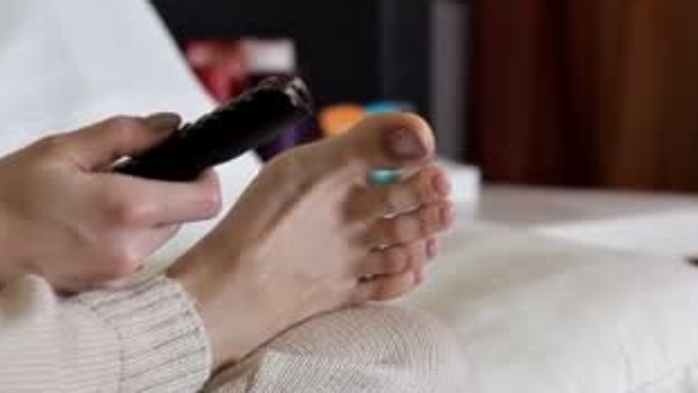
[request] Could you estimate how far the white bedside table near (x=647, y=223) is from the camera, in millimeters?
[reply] 2515 mm
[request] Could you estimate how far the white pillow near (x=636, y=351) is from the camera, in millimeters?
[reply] 1606 mm
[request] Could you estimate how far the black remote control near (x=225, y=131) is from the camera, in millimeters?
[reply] 1418 mm
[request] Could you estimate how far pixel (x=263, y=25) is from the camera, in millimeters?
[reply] 3137 mm
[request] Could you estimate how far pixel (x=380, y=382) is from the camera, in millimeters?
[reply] 1349 mm
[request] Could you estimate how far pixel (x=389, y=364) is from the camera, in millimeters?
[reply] 1374 mm
